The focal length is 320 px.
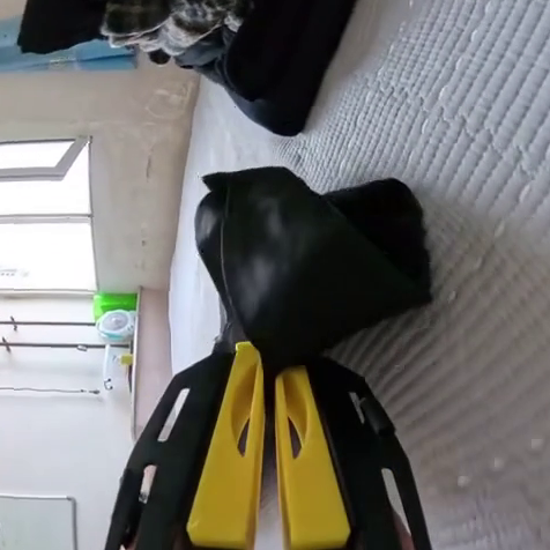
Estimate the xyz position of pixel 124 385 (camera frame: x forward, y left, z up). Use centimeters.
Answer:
(238.7, 125.6, -86.6)

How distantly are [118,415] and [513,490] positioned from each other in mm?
2720

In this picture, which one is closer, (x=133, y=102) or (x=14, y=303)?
(x=133, y=102)

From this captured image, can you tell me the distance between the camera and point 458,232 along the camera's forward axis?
149 mm

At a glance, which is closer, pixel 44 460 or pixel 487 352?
pixel 487 352

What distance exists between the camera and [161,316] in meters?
2.70

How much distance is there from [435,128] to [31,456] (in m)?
2.84

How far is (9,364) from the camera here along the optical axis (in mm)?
2245

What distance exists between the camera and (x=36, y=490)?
1.57 meters

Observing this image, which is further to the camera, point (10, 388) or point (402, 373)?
point (10, 388)

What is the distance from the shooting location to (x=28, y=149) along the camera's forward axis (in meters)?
1.94

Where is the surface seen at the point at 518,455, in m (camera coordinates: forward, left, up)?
(0.097, -0.103, -0.069)

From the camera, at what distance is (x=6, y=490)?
1482 mm

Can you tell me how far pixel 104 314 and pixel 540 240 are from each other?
303.1cm

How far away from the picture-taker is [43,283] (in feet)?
9.50

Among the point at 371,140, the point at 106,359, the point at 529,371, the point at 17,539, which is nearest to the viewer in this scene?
the point at 529,371

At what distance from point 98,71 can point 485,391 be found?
2.44 metres

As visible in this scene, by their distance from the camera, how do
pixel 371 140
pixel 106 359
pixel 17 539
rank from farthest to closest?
pixel 106 359
pixel 17 539
pixel 371 140

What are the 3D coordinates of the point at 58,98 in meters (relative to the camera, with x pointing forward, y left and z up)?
(1.770, 1.423, 1.257)

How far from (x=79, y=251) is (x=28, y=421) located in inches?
62.51

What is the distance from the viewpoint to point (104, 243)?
2.59 meters

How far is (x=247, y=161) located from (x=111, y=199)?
2.21 m

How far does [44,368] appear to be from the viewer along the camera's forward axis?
232.5cm
